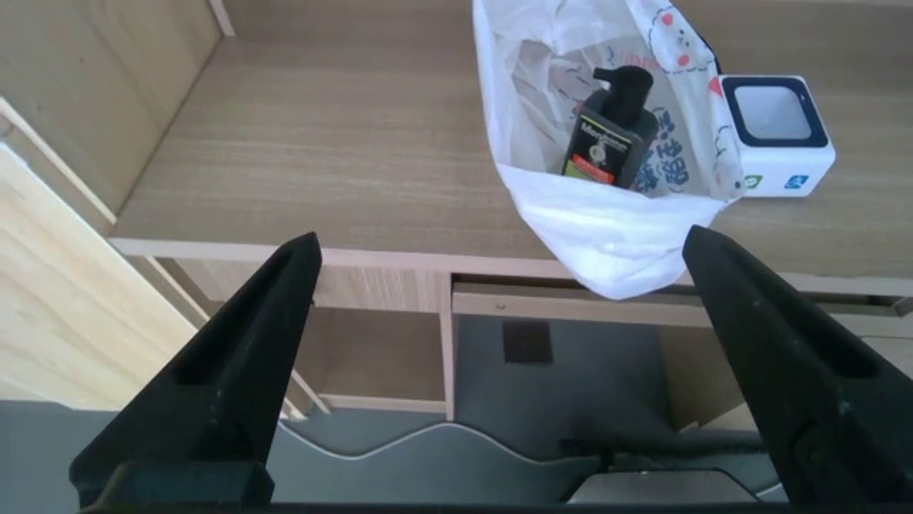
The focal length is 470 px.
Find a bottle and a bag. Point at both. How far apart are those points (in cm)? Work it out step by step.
Bottle: pixel (616, 127), depth ≈ 38.1 cm
Bag: pixel (614, 230), depth ≈ 35.8 cm
Difference in the image plane ≈ 8.6 cm
Depth difference = 38.1 - 35.8 = 2.3 cm
Distance = sqrt(difference in the image plane^2 + depth difference^2) = sqrt(8.6^2 + 2.3^2) = 8.9 cm
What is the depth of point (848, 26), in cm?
66.1
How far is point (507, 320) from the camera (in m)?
1.164
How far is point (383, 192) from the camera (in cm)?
46.2
